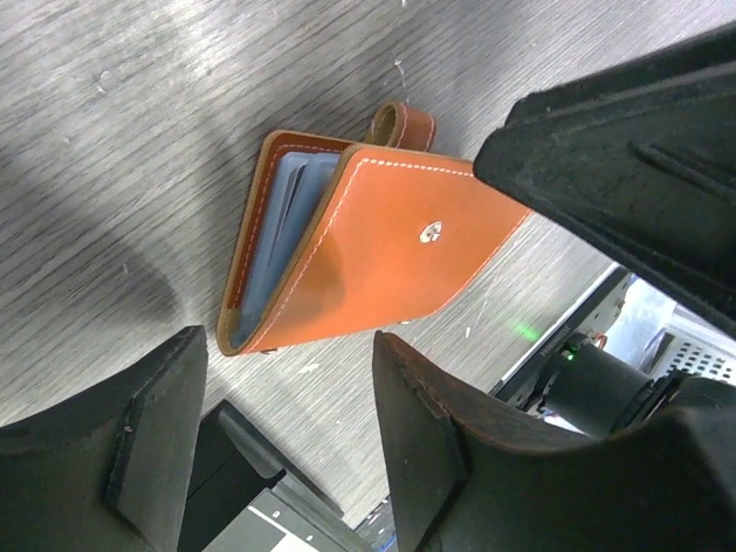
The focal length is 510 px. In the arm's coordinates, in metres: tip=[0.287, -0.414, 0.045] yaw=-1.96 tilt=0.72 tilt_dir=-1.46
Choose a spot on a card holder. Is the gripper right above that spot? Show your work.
Card holder: pixel (400, 236)
Where the gripper would land: (282, 332)
Offset right in the picture ≈ 0.037 m
Offset up in the picture ≈ 0.024 m
Picture right, in the arm's axes = (cos(yaw), sin(yaw)) = (cos(-1.96), sin(-1.96)) = (-0.379, -0.925)
Picture up, in the arm's axes = (-sin(yaw), cos(yaw)) = (0.925, -0.379)
Move = offset right × picture right + offset up × picture up = 0.037 × (-0.379, -0.925) + 0.024 × (0.925, -0.379) = (0.008, -0.043) m
Goal = tip + move = (0.287, -0.414) + (0.008, -0.043) = (0.295, -0.457) m
Length of the move = √(0.008² + (-0.043)²) = 0.044 m
Lined up (within 0.02 m)? 0.044 ≥ 0.02, so no
